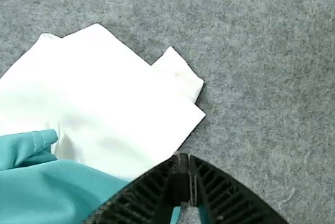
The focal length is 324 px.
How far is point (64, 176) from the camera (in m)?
0.186
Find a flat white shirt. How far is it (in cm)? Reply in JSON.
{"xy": [102, 99], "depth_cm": 23.3}
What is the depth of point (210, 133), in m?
0.247
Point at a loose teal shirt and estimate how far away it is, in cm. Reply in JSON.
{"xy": [45, 192], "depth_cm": 17.7}
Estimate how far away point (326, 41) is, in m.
0.245
